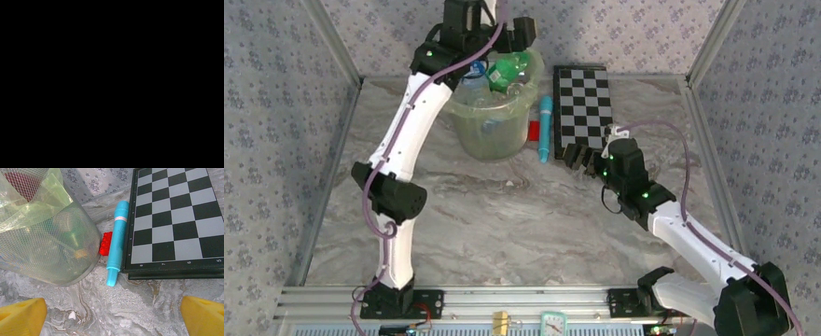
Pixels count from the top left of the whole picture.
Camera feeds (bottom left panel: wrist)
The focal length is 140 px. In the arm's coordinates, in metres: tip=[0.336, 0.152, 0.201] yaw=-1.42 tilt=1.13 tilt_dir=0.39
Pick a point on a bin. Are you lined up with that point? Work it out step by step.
Bin: pixel (42, 248)
Going straight down, the gripper lands at: (164, 330)
Error right in the picture ≈ -0.159 m
Error up in the picture ≈ 0.126 m
Picture right, in the arm's axes = (cos(yaw), sin(yaw)) = (cos(-1.42), sin(-1.42)) = (0.150, -0.989)
Picture up, in the arm's axes = (-sin(yaw), cos(yaw)) = (0.989, 0.150)
Move = error right × picture right + error up × picture up = -0.159 × (0.150, -0.989) + 0.126 × (0.989, 0.150) = (0.101, 0.176) m
Target = tip + move = (0.336, 0.152) + (0.101, 0.176) = (0.437, 0.328) m
Distance to move = √(0.101² + 0.176²) = 0.203 m
Lined up (within 0.02 m)? 0.203 ≥ 0.02, so no
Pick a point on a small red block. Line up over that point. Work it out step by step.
Small red block: pixel (105, 243)
Going straight down, the gripper lands at: (164, 330)
Error right in the picture ≈ -0.097 m
Error up in the picture ≈ 0.205 m
Picture right, in the arm's axes = (cos(yaw), sin(yaw)) = (cos(-1.42), sin(-1.42)) = (0.150, -0.989)
Picture up, in the arm's axes = (-sin(yaw), cos(yaw)) = (0.989, 0.150)
Move = error right × picture right + error up × picture up = -0.097 × (0.150, -0.989) + 0.205 × (0.989, 0.150) = (0.188, 0.127) m
Target = tip + move = (0.336, 0.152) + (0.188, 0.127) = (0.524, 0.279) m
Distance to move = √(0.188² + 0.127²) = 0.227 m
Lined up before moving (within 0.02 m)? 0.227 ≥ 0.02, so no
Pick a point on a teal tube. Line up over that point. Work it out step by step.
Teal tube: pixel (117, 241)
Going straight down, the gripper lands at: (164, 330)
Error right in the picture ≈ -0.059 m
Error up in the picture ≈ 0.186 m
Picture right, in the arm's axes = (cos(yaw), sin(yaw)) = (cos(-1.42), sin(-1.42)) = (0.150, -0.989)
Picture up, in the arm's axes = (-sin(yaw), cos(yaw)) = (0.989, 0.150)
Move = error right × picture right + error up × picture up = -0.059 × (0.150, -0.989) + 0.186 × (0.989, 0.150) = (0.175, 0.086) m
Target = tip + move = (0.336, 0.152) + (0.175, 0.086) = (0.511, 0.238) m
Distance to move = √(0.175² + 0.086²) = 0.195 m
Lined up before moving (within 0.02 m)? 0.195 ≥ 0.02, so no
